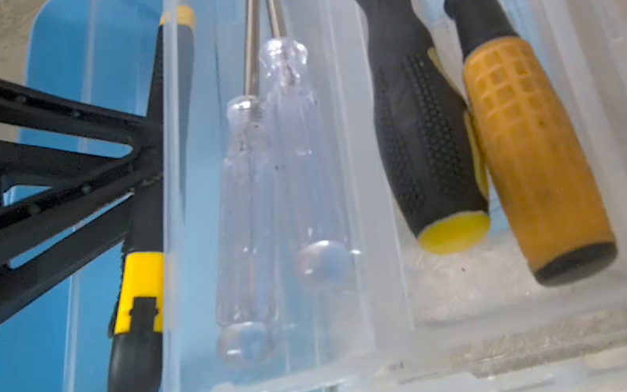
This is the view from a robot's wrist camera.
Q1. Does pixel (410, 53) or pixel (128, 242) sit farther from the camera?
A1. pixel (128, 242)

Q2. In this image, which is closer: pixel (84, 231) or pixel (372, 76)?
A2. pixel (372, 76)

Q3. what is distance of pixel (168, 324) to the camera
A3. 6.4in

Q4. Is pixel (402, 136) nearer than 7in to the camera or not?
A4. yes

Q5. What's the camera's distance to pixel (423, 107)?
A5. 4.9in

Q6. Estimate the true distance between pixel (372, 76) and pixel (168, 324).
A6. 3.4in

